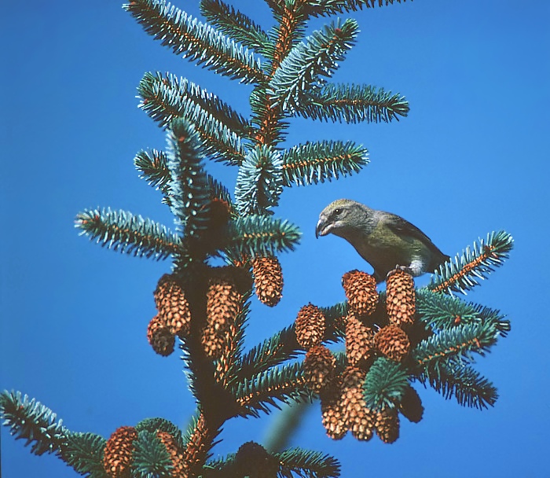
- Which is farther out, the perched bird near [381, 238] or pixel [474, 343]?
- the perched bird near [381, 238]
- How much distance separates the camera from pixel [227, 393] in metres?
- 0.659 metres
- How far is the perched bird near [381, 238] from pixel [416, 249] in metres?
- 0.039 metres
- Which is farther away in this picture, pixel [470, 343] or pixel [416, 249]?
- pixel [416, 249]
